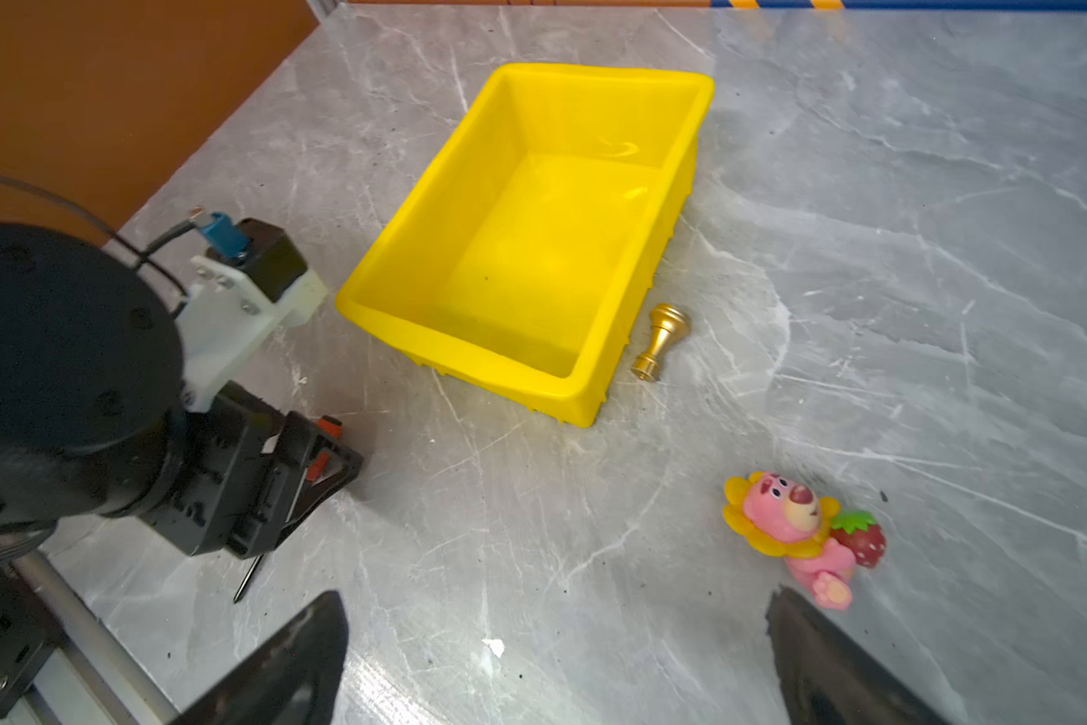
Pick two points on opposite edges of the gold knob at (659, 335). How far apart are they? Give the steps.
Physical size ≈ 4.8 cm
Edges: (634, 373), (678, 309)
Apparent size = √((678 - 634)² + (373 - 309)²) = 78 px
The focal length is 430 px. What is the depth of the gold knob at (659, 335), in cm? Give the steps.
Distance = focal length · physical size / apparent size = 430 · 4.8 / 78 = 26.5 cm
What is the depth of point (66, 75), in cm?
49.9
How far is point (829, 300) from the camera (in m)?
0.285
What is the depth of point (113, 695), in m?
0.275
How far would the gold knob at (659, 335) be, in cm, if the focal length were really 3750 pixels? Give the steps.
Distance = focal length · physical size / apparent size = 3750 · 4.8 / 78 = 230.8 cm
